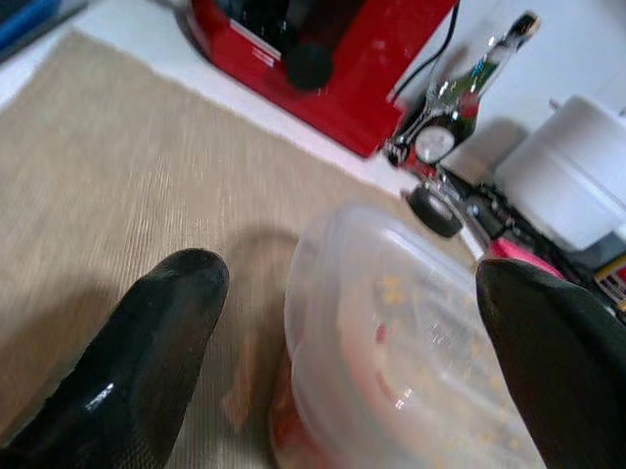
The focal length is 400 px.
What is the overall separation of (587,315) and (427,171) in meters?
0.535

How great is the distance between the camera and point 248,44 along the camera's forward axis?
394mm

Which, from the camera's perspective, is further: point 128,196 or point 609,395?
point 128,196

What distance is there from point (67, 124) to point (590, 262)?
845 millimetres

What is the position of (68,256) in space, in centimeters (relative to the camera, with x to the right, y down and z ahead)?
(-9.3, 0.8, 15.2)

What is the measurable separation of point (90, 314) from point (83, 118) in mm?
126

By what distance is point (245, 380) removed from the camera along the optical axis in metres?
0.160

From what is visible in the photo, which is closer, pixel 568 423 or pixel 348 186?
pixel 568 423

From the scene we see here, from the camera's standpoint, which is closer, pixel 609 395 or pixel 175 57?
pixel 609 395

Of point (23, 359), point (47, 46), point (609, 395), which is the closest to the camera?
point (609, 395)

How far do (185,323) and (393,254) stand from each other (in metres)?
0.134

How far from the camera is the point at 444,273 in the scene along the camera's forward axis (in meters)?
0.199

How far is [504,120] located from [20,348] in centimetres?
73.4

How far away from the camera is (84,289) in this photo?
146 millimetres

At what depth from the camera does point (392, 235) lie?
0.200 metres

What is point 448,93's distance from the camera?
1.830 ft

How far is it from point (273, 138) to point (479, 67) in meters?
0.360

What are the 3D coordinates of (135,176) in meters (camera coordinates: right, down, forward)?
(-0.093, -0.031, 0.208)

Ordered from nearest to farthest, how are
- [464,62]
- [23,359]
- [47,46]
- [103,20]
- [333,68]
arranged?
[23,359], [47,46], [103,20], [333,68], [464,62]

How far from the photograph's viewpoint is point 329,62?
0.398 metres

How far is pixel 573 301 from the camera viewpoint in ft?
0.233

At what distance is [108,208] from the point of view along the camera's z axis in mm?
180

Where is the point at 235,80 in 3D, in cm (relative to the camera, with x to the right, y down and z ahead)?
(-8.2, -15.8, 40.7)
